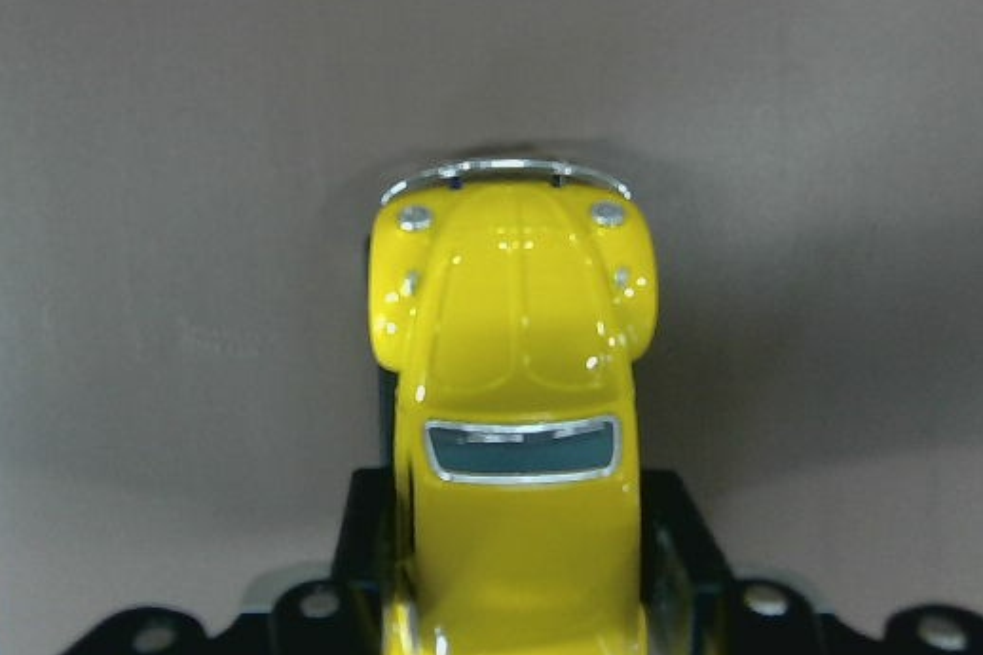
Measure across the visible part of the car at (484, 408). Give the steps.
Physical span ≈ 3.9 cm
Edges: (393, 408), (634, 408)
Span in the image = 634 - 393 = 241 px
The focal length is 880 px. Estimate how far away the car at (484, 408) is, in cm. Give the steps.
Distance = focal length × physical span / span in the image = 880 × 3.9 / 241 = 14.2 cm
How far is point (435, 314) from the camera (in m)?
0.144
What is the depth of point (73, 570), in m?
0.169
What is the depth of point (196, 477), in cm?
16.7
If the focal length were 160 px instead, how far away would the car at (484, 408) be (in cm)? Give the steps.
Distance = focal length × physical span / span in the image = 160 × 3.9 / 241 = 2.6 cm
